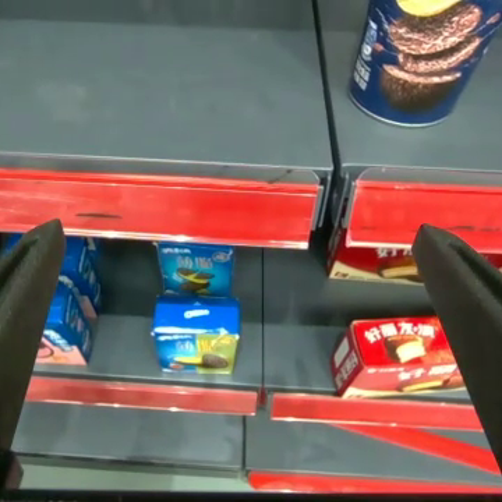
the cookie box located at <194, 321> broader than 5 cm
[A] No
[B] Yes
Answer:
[B] Yes
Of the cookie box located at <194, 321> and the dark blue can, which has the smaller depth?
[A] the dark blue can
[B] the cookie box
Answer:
[A] the dark blue can
